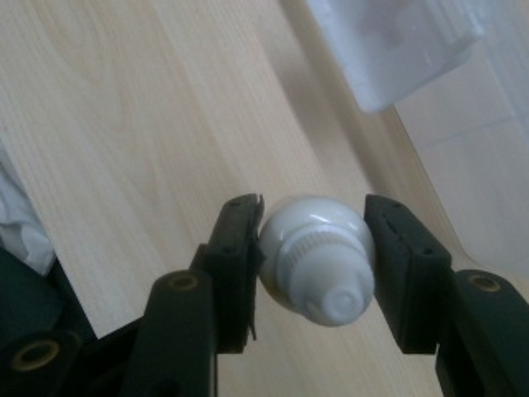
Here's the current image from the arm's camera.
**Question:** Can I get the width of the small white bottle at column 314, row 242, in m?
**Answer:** 0.026 m wide.

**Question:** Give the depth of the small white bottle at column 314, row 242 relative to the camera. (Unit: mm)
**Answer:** That's 80 mm.

